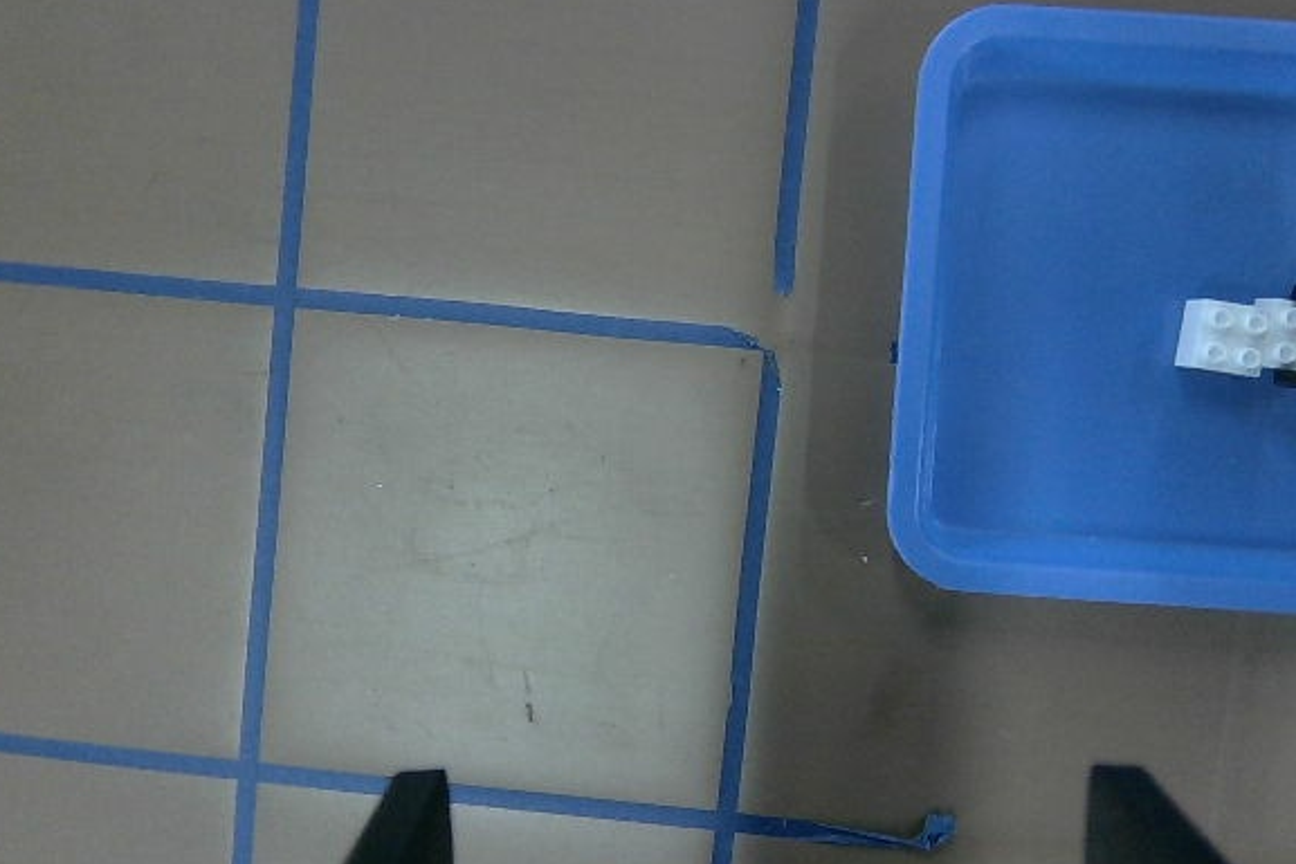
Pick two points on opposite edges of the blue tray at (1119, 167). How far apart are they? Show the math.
Physical size ≈ 26.1 cm
Opposite edges: (1144, 600), (1179, 15)
Size in pixels = √((1179 - 1144)² + (600 - 15)²) = 586 px
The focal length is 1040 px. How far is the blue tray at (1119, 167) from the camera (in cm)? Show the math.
Distance = focal length · physical size / size in pixels = 1040 · 26.1 / 586 = 46.3 cm
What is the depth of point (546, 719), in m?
0.52
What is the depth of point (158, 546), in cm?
51.8
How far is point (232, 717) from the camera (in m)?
0.52
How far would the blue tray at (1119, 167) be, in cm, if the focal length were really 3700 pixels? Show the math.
Distance = focal length · physical size / size in pixels = 3700 · 26.1 / 586 = 164.8 cm
